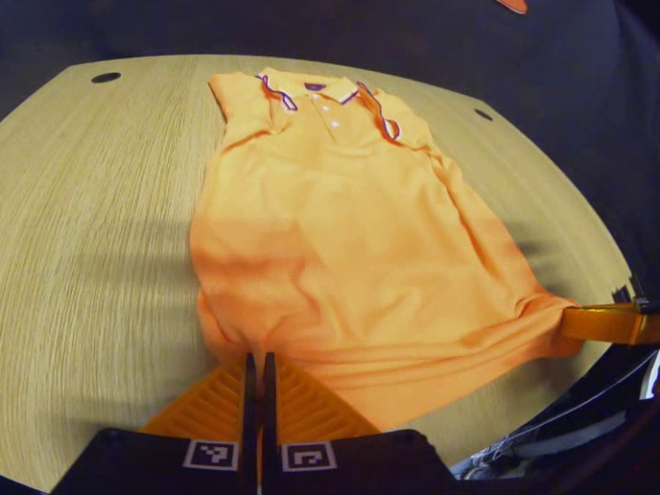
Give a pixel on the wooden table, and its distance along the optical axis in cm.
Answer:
(47, 264), 15.3 cm

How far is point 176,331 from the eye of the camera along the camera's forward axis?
16.4 centimetres

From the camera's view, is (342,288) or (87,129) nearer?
(342,288)

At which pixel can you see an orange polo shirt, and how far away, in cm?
[350,245], 24.4 cm

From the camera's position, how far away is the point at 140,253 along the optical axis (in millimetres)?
188

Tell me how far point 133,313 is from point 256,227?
0.116 metres

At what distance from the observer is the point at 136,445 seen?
56 mm

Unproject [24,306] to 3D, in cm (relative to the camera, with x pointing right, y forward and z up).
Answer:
(-20.3, 12.7, -5.2)

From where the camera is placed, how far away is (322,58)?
58.6cm

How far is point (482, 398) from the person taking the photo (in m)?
0.188

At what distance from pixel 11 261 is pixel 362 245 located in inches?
11.31

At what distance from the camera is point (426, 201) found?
0.314m

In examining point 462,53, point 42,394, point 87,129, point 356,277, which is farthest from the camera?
point 462,53

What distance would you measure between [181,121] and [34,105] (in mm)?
302

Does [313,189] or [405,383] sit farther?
[313,189]

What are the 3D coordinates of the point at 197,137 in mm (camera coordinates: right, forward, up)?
(-140, 292, 138)

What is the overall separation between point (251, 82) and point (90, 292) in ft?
1.310

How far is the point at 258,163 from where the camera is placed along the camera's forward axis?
277 mm

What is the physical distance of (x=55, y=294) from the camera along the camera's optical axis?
5.68 inches
